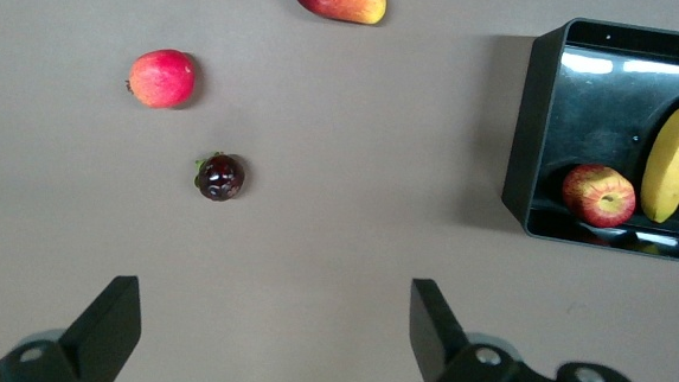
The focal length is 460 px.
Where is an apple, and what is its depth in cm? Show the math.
Location: (599, 195)
Edge pixels: (583, 219), (614, 170)
Span in the image = √((614 - 583)² + (219 - 170)²) = 58 px
True span ≈ 6.8 cm
Distance = focal length · true span / span in the image = 460 · 6.8 / 58 = 53.9 cm
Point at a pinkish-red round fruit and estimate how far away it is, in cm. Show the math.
Location: (161, 76)
Edge pixels: (129, 78), (194, 78)
Span in the image = 194 - 129 = 65 px
True span ≈ 7.8 cm
Distance = focal length · true span / span in the image = 460 · 7.8 / 65 = 55.2 cm
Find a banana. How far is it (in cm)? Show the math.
Location: (659, 193)
Edge pixels: (659, 132), (659, 222)
Span in the image = 222 - 132 = 90 px
True span ≈ 11.0 cm
Distance = focal length · true span / span in the image = 460 · 11.0 / 90 = 56.2 cm
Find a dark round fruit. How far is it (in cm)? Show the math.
Location: (219, 179)
Edge pixels: (209, 198), (230, 157)
Span in the image = √((230 - 209)² + (198 - 157)²) = 46 px
True span ≈ 5.9 cm
Distance = focal length · true span / span in the image = 460 · 5.9 / 46 = 59.0 cm
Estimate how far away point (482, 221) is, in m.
0.611
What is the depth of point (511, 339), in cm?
62.5
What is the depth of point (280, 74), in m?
0.610
